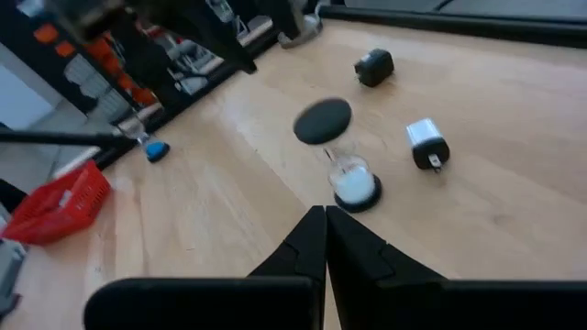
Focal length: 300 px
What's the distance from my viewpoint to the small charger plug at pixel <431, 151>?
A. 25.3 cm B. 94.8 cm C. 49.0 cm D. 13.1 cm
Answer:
A
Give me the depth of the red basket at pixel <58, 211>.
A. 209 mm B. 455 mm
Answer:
B
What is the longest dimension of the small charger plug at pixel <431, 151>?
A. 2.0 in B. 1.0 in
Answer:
A
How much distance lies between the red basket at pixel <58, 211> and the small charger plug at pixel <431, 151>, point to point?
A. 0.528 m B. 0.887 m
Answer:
A
